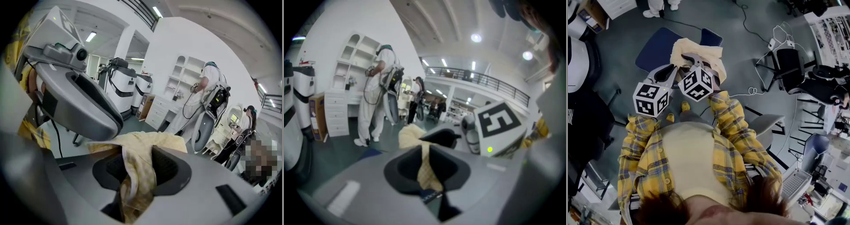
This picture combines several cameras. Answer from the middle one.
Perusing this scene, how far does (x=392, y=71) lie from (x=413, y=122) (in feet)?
6.555

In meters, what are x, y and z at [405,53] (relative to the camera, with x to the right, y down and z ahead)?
(-0.575, -1.769, 1.528)

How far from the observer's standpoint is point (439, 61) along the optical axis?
5.348 m

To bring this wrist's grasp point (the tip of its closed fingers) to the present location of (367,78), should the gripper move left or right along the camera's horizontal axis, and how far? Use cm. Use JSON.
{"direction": "left", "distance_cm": 71.0}

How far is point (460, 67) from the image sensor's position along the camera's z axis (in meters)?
5.157

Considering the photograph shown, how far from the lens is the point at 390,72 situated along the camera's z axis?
691 millimetres

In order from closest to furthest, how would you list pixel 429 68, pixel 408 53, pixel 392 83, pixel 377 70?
pixel 377 70 < pixel 392 83 < pixel 408 53 < pixel 429 68

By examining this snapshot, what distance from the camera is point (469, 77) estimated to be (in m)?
3.375

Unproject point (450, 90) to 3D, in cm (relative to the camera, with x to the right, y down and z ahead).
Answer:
(153.4, -131.8, 367.1)

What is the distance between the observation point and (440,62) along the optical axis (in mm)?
5454

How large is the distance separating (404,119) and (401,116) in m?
0.201

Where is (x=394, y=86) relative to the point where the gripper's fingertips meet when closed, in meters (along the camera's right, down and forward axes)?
(-0.460, -0.450, 0.786)

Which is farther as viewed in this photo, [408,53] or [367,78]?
[408,53]

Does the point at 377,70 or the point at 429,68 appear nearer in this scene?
the point at 377,70

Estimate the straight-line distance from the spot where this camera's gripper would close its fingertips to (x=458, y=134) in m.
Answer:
0.068

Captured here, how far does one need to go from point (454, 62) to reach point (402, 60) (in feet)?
17.943

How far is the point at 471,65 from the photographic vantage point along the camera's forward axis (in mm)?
4309

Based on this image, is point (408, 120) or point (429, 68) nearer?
point (408, 120)

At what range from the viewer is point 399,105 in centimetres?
174.4

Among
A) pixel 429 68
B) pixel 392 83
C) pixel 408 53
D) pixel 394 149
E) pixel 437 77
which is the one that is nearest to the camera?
pixel 392 83

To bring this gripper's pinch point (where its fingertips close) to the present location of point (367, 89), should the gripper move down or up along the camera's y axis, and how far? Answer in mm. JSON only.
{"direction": "up", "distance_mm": 324}

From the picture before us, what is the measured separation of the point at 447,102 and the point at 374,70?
3.774m

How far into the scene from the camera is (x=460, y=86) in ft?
10.898

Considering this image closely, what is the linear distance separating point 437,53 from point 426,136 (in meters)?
6.674

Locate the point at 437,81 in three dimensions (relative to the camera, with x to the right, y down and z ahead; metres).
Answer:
(0.777, -2.044, 4.088)

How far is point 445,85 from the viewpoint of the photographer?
396.0cm

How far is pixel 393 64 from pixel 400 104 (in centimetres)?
114.1
